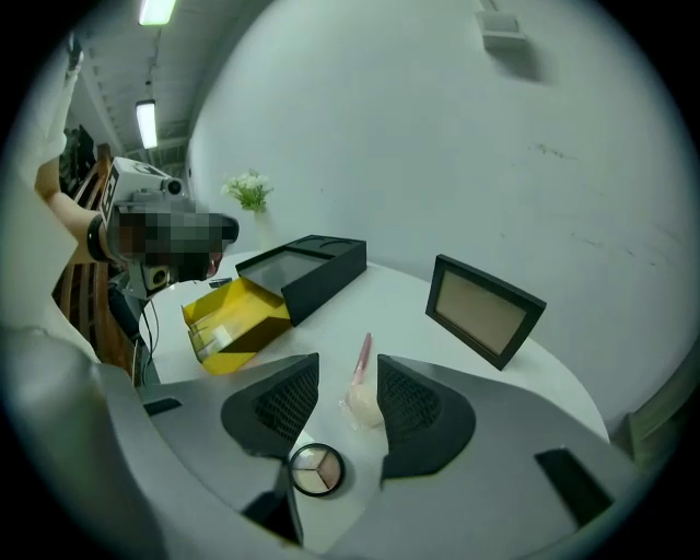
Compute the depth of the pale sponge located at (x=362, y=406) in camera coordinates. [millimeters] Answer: 156 millimeters.
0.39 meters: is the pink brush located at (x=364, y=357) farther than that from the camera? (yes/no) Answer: No.
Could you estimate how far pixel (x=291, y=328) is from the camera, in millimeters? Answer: 266 millimeters.
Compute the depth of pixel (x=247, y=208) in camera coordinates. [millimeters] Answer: 488 millimeters.
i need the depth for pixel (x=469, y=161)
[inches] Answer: 9.7 inches.
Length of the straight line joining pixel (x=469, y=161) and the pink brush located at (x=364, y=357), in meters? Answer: 0.405 meters.
